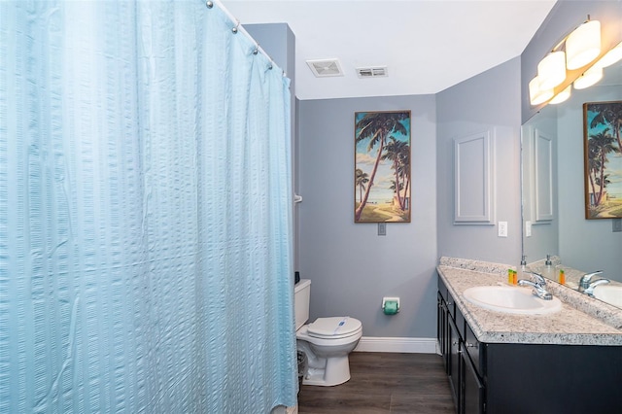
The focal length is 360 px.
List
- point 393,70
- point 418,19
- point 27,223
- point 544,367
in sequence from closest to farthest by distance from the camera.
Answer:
point 27,223
point 544,367
point 418,19
point 393,70

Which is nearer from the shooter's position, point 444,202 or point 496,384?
point 496,384

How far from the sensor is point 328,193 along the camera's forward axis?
3.34 metres

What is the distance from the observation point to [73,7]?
705mm

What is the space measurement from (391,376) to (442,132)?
6.76 feet

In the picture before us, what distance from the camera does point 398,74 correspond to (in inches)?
110

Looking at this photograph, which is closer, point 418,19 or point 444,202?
point 418,19

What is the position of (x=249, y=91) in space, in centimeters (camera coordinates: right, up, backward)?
(-26, 49, -153)

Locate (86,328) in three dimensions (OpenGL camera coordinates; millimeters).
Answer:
(-450, -245, -716)

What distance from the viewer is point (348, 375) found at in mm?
2721

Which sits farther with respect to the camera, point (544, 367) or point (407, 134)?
point (407, 134)

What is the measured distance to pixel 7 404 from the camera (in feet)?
1.95

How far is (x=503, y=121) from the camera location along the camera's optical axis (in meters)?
2.58

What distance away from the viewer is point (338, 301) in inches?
130

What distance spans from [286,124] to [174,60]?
3.43 feet

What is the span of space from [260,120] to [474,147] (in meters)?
1.87

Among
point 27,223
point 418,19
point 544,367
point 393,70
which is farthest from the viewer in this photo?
point 393,70

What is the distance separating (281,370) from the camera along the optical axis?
1880 mm

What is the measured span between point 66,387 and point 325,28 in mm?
2124

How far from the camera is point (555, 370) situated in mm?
1371

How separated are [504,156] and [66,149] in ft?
8.70

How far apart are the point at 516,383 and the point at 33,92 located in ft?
5.75

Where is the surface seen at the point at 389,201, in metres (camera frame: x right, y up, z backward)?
(0.71, 0.05, -3.23)
